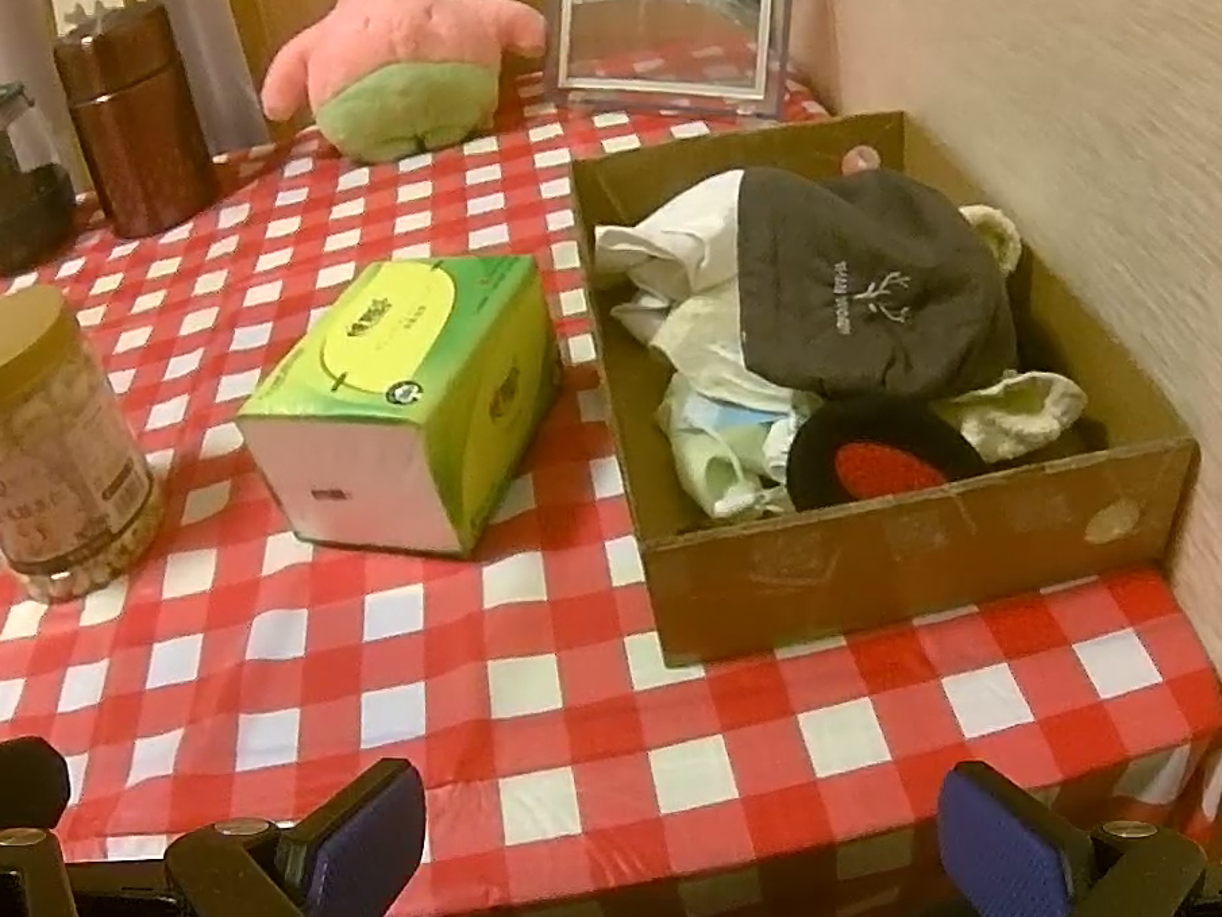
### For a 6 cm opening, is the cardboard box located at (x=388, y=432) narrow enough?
no

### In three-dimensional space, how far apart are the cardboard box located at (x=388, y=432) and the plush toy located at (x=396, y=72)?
46.5 cm

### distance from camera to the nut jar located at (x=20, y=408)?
38.5 cm

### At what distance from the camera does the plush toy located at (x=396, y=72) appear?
70.1 cm

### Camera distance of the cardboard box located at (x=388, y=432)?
37.9 cm

